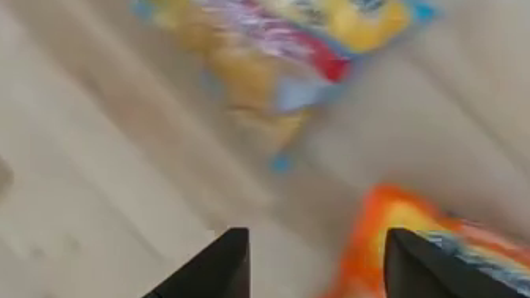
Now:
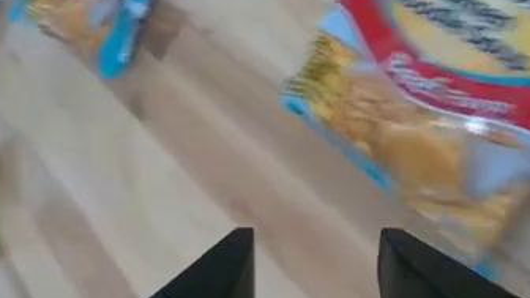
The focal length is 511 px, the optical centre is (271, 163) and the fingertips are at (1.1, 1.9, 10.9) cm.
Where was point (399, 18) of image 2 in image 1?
out of view
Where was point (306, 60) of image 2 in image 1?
out of view
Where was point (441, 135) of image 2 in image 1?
[258, 65]
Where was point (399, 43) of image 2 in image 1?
out of view
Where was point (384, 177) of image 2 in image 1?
[214, 86]
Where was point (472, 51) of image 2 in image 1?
[287, 0]
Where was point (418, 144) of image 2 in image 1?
[241, 69]
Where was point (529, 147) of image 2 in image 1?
[317, 84]
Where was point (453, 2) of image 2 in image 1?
out of view
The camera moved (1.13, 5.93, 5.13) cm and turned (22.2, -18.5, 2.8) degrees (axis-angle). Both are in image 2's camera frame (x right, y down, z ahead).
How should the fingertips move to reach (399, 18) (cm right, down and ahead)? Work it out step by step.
Match in image 1: out of view, so can't triangulate
Depth ≈ 21.5 cm
Right of the camera = (x − centre x) × depth ÷ focal length = (399 − 271) × 21.5 ÷ 511 = 5.4 cm
Down from the camera = (y − centre y) × depth ÷ focal length = (18 − 163) × 21.5 ÷ 511 = -6.1 cm
From the fingertips = (right, down, depth) − fingertips = (5.4, -6.1, 21.5) − (1.1, 1.9, 10.9) = (4.3, -8.0, 10.6) cm
Would closing now pinch that exact spot? no
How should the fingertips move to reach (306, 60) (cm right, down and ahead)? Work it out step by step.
Match in image 1: out of view, so can't triangulate
Depth ≈ 24.2 cm
Right of the camera = (x − centre x) × depth ÷ focal length = (306 − 271) × 24.2 ÷ 511 = 1.7 cm
Down from the camera = (y − centre y) × depth ÷ focal length = (60 − 163) × 24.2 ÷ 511 = -4.9 cm
From the fingertips = (right, down, depth) − fingertips = (1.7, -4.9, 24.2) − (1.1, 1.9, 10.9) = (0.6, -6.8, 13.3) cm
Would closing now pinch that exact spot? no
